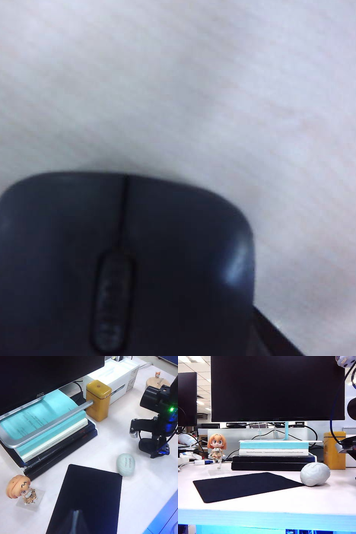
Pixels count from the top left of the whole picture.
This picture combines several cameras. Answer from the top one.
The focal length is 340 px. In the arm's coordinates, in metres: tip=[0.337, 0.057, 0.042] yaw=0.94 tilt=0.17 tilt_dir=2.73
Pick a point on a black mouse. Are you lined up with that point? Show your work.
Black mouse: at (114, 273)
Where the gripper would land: (108, 307)
Gap right in the image ≈ 0.003 m
Gap up in the image ≈ 0.017 m
Image right, in the arm's axes = (cos(yaw), sin(yaw)) = (cos(0.94), sin(0.94)) = (0.590, 0.808)
Image up, in the arm's axes = (-sin(yaw), cos(yaw)) = (-0.808, 0.590)
Move = gap right * image right + gap up * image up = 0.003 * (0.590, 0.808) + 0.017 * (-0.808, 0.590) = (-0.012, 0.012) m
Goal = tip + move = (0.337, 0.057) + (-0.012, 0.012) = (0.325, 0.069) m
Distance to move = sqrt((-0.012)^2 + 0.012^2) = 0.017 m
Lined up (within 0.02 m)? 0.017 < 0.02, so yes
